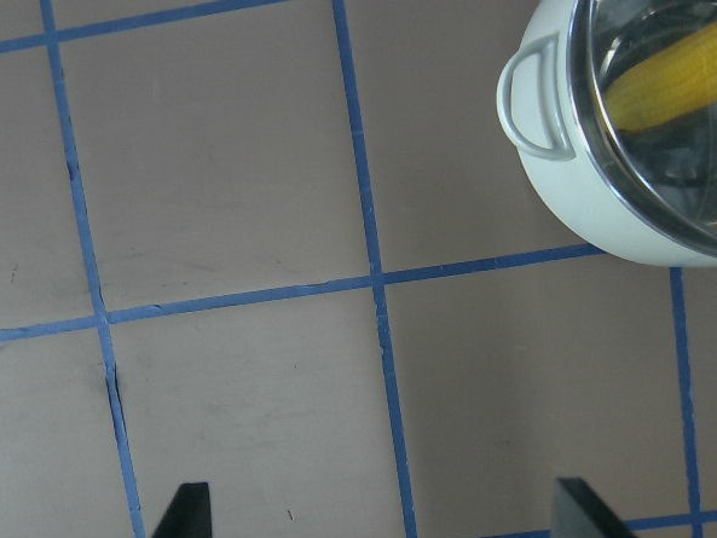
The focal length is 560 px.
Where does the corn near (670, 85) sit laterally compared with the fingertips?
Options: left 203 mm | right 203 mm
right 203 mm
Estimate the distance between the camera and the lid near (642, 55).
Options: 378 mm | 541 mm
378 mm
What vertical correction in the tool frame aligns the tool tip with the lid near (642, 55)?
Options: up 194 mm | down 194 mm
up 194 mm
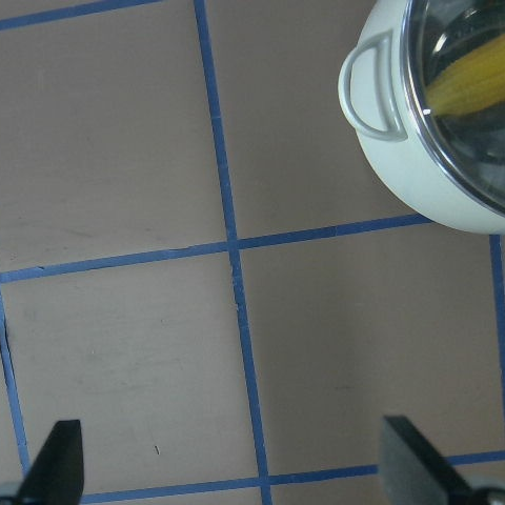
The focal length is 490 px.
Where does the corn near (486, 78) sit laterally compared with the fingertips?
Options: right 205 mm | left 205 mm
right 205 mm
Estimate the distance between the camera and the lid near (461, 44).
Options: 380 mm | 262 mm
380 mm
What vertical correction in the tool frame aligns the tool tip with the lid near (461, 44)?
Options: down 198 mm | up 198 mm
up 198 mm
